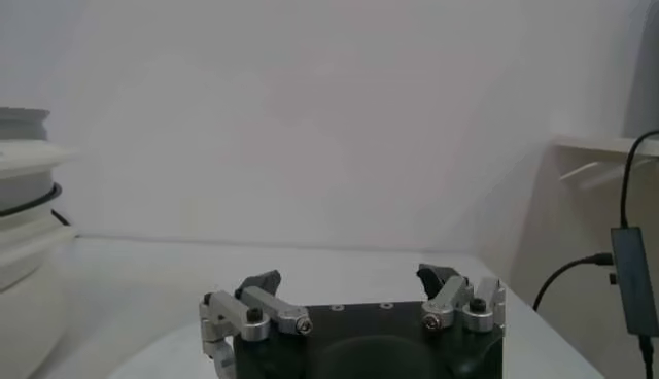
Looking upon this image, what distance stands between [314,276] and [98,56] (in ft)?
1.646

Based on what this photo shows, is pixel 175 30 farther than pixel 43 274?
Yes

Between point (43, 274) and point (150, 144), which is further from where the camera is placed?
point (150, 144)

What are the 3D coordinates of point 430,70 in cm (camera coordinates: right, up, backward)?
(15.6, 19.8, -53.5)

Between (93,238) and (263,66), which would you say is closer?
(263,66)

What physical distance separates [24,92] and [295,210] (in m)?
0.496

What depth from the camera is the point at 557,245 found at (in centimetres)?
57.8

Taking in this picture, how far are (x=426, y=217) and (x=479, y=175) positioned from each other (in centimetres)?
11.2

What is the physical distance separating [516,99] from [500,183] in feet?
0.453

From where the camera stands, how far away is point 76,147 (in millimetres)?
577

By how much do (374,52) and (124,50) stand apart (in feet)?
1.334

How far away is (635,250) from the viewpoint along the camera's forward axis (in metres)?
0.374

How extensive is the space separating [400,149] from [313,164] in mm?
147

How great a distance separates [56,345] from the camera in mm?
324

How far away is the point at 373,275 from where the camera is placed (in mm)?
511

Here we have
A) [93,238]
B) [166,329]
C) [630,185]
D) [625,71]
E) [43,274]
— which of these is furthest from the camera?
[93,238]

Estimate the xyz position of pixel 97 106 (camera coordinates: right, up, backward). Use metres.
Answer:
(-0.397, 0.151, -0.568)

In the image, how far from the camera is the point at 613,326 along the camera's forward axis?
552mm

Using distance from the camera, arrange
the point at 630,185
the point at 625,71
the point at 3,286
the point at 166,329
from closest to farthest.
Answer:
the point at 3,286, the point at 166,329, the point at 630,185, the point at 625,71

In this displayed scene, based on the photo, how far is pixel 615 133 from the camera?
1.784ft

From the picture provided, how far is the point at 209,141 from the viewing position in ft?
1.893

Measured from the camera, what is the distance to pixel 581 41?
0.516 meters

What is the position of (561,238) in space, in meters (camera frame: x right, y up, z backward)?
(0.392, -0.073, -0.575)
